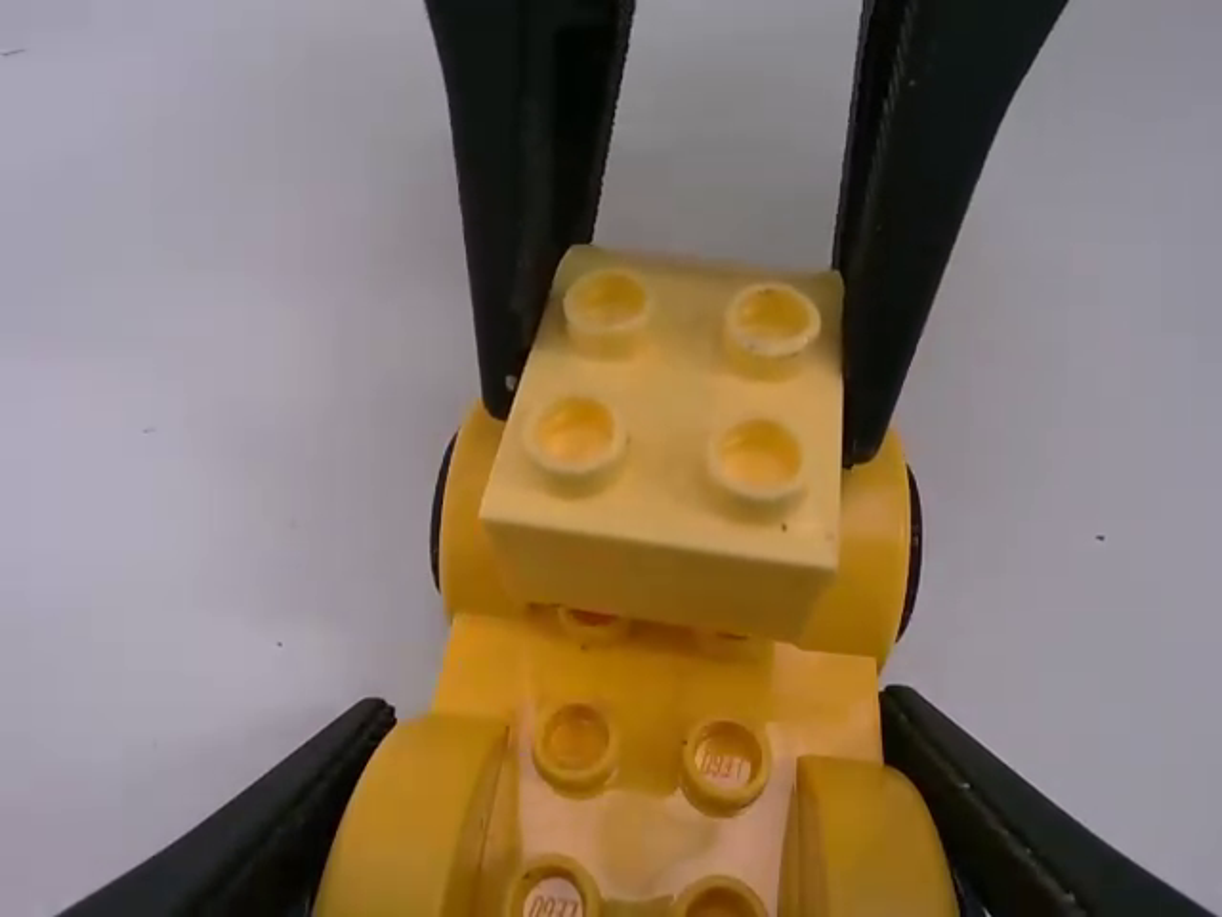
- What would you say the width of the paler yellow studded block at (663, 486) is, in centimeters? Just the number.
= 3.3
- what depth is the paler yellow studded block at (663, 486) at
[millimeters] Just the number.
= 71
